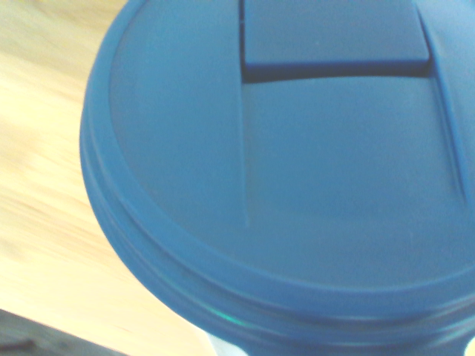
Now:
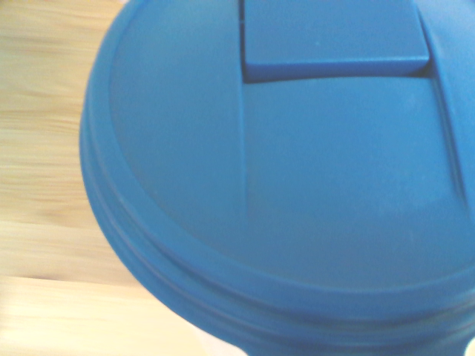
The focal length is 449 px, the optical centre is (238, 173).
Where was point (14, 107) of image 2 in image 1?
out of view
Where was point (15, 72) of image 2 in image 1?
out of view
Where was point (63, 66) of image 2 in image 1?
out of view
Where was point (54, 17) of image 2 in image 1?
out of view
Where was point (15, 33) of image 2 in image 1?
out of view
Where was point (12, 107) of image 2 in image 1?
out of view
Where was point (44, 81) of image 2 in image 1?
out of view
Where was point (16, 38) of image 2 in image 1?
out of view
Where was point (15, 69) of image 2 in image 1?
out of view
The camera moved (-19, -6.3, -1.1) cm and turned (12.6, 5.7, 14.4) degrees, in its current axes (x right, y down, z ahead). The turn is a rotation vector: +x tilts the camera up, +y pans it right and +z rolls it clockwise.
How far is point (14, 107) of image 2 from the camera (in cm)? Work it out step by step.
Match in image 1: out of view, so can't triangulate
Depth by eye ≈ 45.4 cm
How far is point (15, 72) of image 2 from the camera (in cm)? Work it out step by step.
Match in image 1: out of view, so can't triangulate
Depth by eye ≈ 47.1 cm
